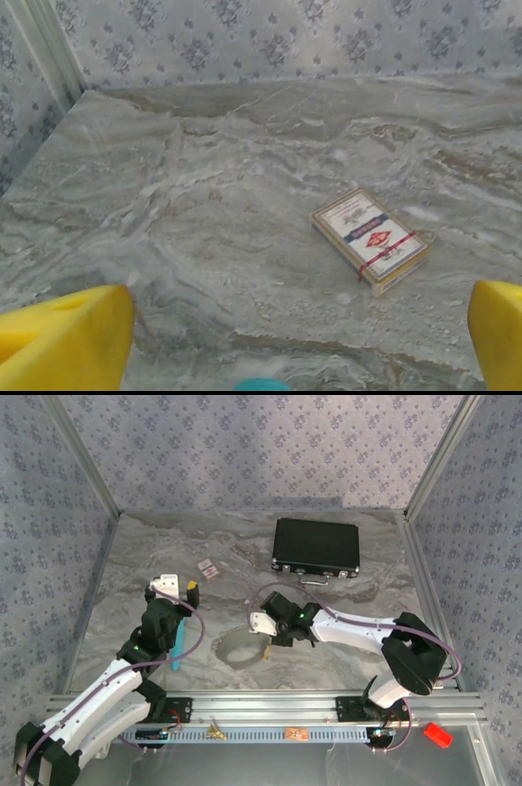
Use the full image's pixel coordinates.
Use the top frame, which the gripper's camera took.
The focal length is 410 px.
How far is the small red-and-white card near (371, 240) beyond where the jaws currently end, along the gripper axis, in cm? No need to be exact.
roughly 20 cm

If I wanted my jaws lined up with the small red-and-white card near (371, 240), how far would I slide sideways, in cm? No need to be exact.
right 6 cm

